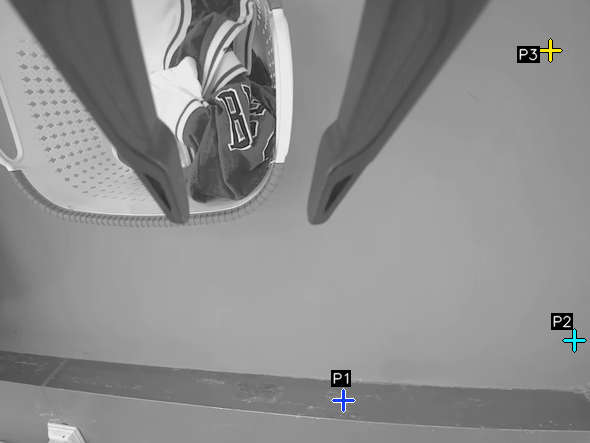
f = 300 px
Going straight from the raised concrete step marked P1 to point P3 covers 566mm.
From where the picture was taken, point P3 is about 358mm away.
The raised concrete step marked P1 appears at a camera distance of 523mm.
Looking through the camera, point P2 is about 508mm away.
